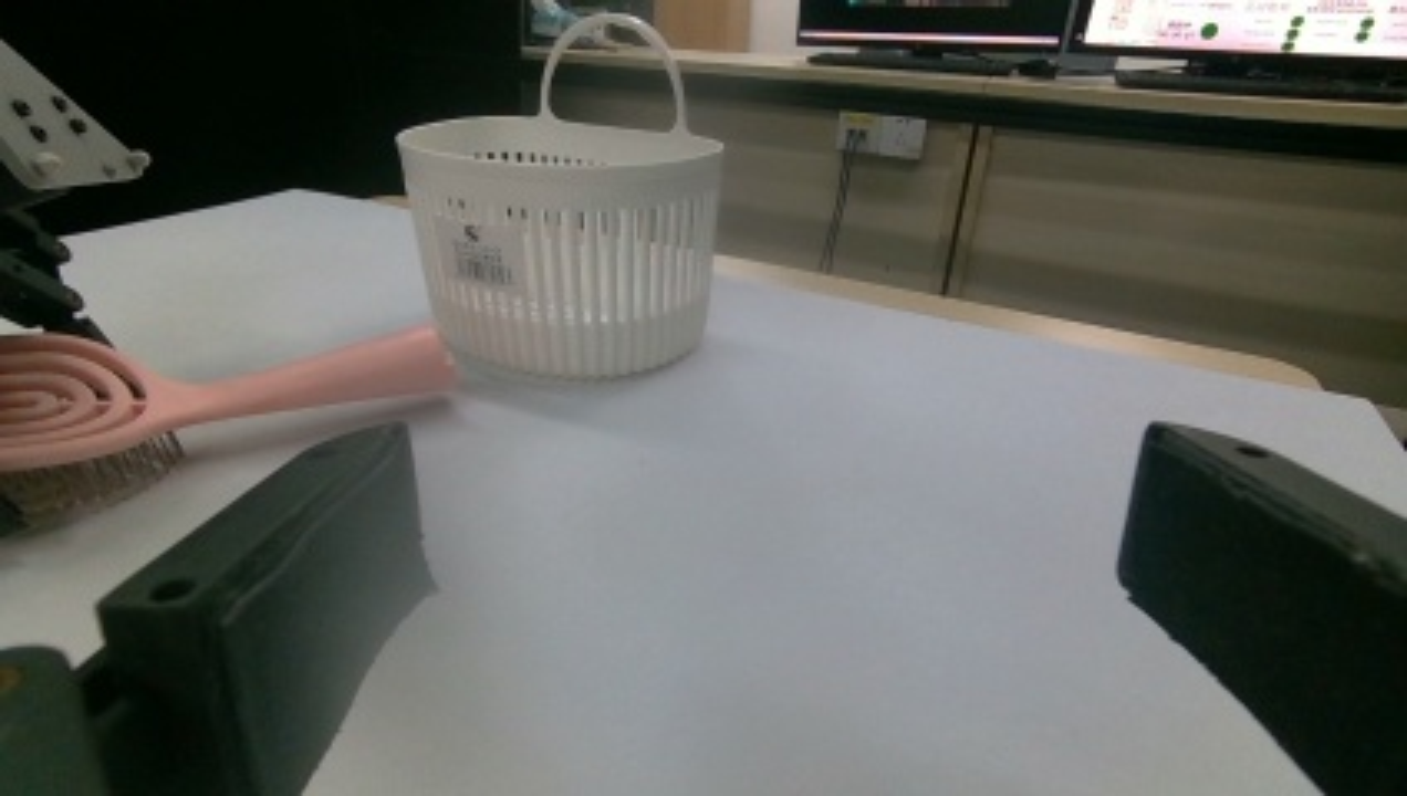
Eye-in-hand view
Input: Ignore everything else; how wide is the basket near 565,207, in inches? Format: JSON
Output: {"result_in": 5.6}
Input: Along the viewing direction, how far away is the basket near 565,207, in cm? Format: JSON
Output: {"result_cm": 30.0}
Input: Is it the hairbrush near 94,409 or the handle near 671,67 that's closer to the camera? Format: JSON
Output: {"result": "hairbrush"}
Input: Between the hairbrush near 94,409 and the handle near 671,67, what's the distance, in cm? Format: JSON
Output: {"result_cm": 28.1}
